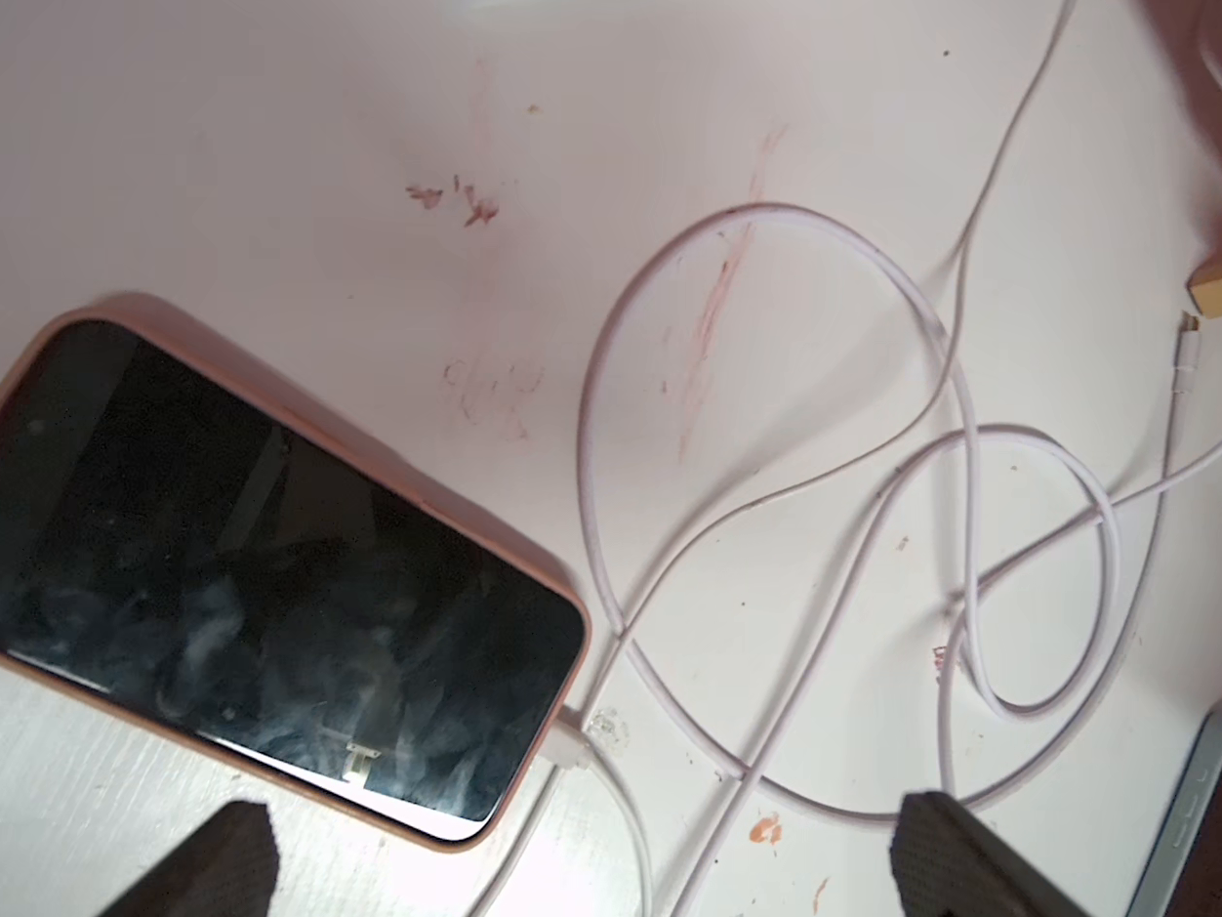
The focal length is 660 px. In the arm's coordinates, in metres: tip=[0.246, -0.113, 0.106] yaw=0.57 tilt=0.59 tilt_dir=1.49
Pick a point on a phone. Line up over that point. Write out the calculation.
Phone: pixel (222, 562)
Spot straight below the gripper: (464, 648)
Gap right in the image ≈ -0.058 m
Gap up in the image ≈ 0.026 m
Image right, in the arm's axes = (cos(yaw), sin(yaw)) = (cos(0.57), sin(0.57)) = (0.842, 0.540)
Image up, in the arm's axes = (-sin(yaw), cos(yaw)) = (-0.540, 0.842)
Move = gap right × image right + gap up × image up = -0.058 × (0.842, 0.540) + 0.026 × (-0.540, 0.842) = (-0.063, -0.009) m
Target = tip + move = (0.246, -0.113) + (-0.063, -0.009) = (0.183, -0.122) m
Distance to move = √((-0.063)² + (-0.009)²) = 0.064 m
Lined up before the move (within 0.02 m)? 0.064 ≥ 0.02, so no
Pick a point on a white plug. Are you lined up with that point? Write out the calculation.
White plug: pixel (573, 748)
Spot straight below the gripper: (464, 648)
Gap right in the image ≈ 0.031 m
Gap up in the image ≈ -0.031 m
Image right, in the arm's axes = (cos(yaw), sin(yaw)) = (cos(0.57), sin(0.57)) = (0.842, 0.540)
Image up, in the arm's axes = (-sin(yaw), cos(yaw)) = (-0.540, 0.842)
Move = gap right × image right + gap up × image up = 0.031 × (0.842, 0.540) + (-0.031) × (-0.540, 0.842) = (0.043, -0.009) m
Target = tip + move = (0.246, -0.113) + (0.043, -0.009) = (0.289, -0.122) m
Distance to move = √(0.043² + (-0.009)²) = 0.044 m
Lined up (within 0.02 m)? 0.044 ≥ 0.02, so no
